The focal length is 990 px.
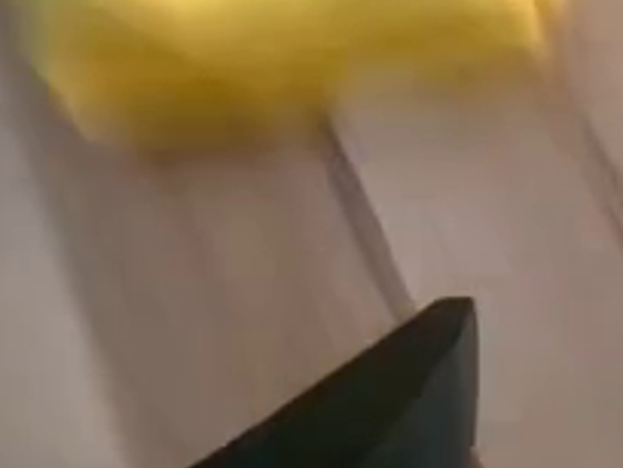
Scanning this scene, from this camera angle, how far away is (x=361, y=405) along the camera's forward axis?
0.079 metres

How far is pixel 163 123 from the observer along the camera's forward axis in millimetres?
162

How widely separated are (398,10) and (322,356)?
0.169 feet

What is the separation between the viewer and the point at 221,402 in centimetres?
15.2

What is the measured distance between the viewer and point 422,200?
0.155m

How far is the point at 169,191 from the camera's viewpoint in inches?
6.34

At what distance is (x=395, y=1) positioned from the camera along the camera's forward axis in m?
0.139

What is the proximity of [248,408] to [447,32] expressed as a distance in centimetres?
6.2

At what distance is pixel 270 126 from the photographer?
161mm

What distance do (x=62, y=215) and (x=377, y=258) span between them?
0.155 ft

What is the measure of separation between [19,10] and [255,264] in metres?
0.057

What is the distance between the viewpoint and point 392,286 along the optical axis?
15.2 centimetres

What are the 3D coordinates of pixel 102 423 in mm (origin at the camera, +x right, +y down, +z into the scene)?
(-28, 26, 154)

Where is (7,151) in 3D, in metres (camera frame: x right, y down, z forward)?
(-0.044, -0.013, 0.166)

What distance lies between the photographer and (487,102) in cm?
15.7

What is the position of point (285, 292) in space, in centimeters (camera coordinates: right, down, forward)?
(-0.3, 0.8, 15.4)

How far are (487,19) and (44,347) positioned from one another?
80mm
